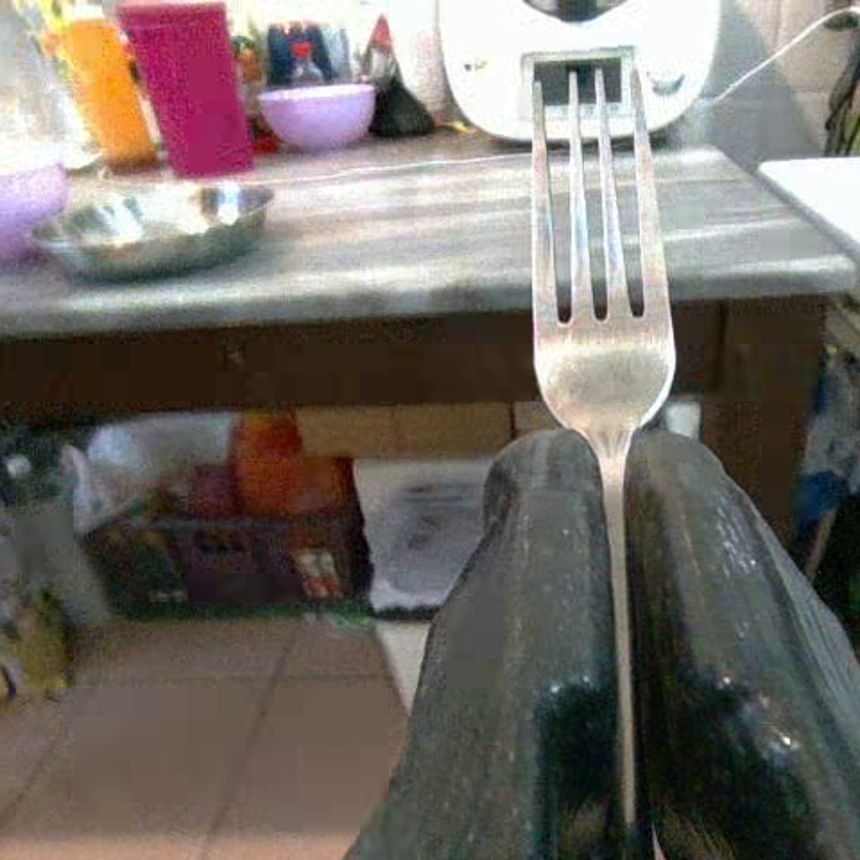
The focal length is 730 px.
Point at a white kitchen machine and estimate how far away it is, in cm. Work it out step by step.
Location: (502, 45)
Edges: (447, 70), (708, 70)
Apparent size = 708 - 447 = 261 px
True size ~ 27.9 cm
Depth = focal length * true size / apparent size = 730 * 27.9 / 261 = 78.0 cm
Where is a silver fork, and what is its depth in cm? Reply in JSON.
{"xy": [606, 371], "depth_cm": 11.8}
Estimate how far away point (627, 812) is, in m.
0.07
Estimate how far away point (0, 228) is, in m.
0.49
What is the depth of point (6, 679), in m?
1.05
